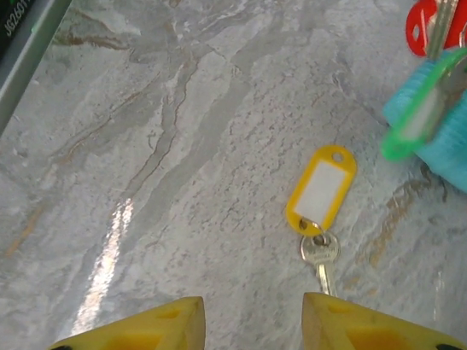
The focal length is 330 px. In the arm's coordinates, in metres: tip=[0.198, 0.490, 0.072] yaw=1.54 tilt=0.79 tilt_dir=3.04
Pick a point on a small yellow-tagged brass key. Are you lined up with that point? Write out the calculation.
Small yellow-tagged brass key: pixel (320, 254)
Where the gripper would land, going straight down: (245, 309)
Offset right in the picture ≈ 0.034 m
Offset up in the picture ≈ 0.022 m
Picture right, in the arm's axes = (cos(yaw), sin(yaw)) = (cos(1.54), sin(1.54)) = (0.031, 1.000)
Picture up, in the arm's axes = (-sin(yaw), cos(yaw)) = (-1.000, 0.031)
Move = offset right × picture right + offset up × picture up = 0.034 × (0.031, 1.000) + 0.022 × (-1.000, 0.031) = (-0.021, 0.035) m
Goal = tip + move = (0.198, 0.490) + (-0.021, 0.035) = (0.177, 0.525) m
Length of the move = √((-0.021)² + 0.035²) = 0.041 m
Lined up (within 0.02 m)? 0.041 ≥ 0.02, so no
